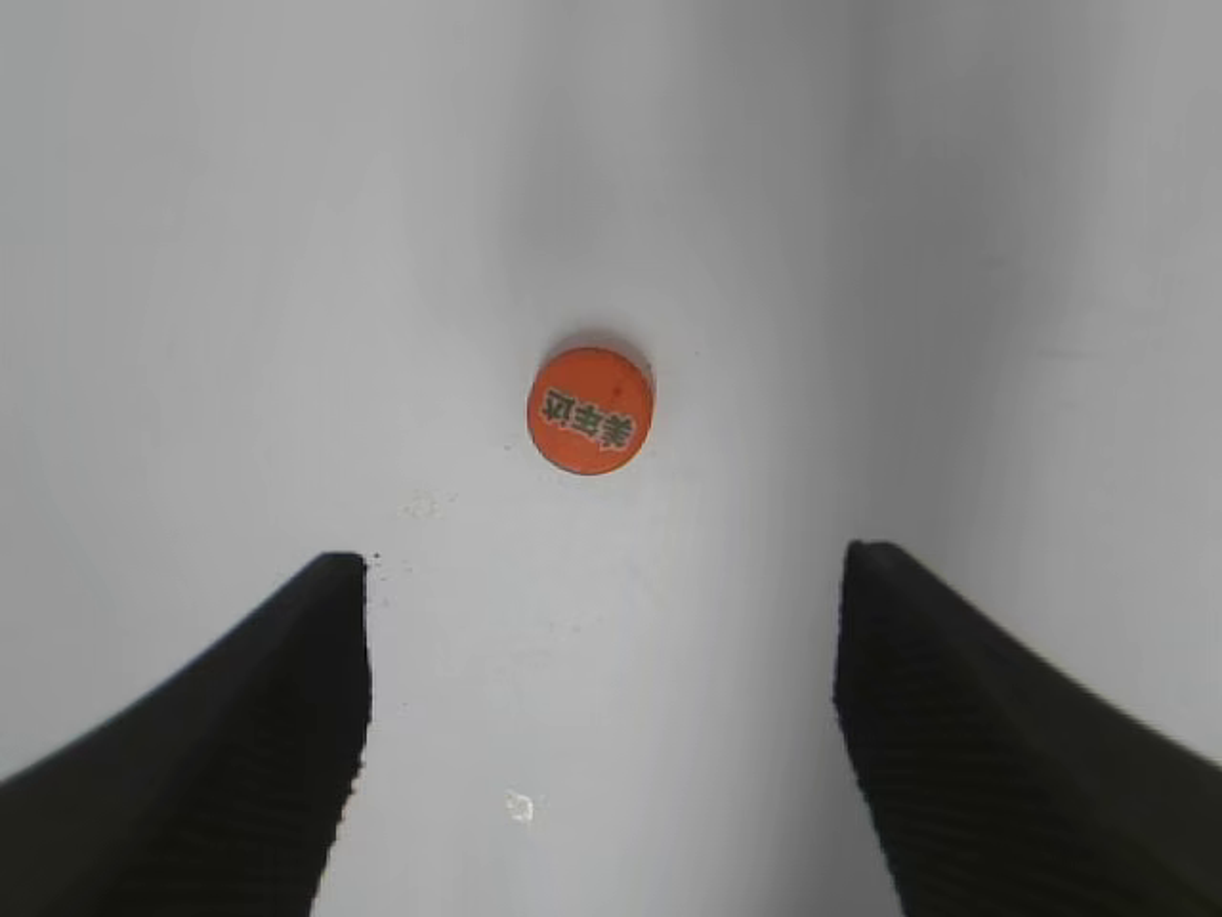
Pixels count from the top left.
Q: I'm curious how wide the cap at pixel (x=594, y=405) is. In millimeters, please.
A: ~29 millimeters
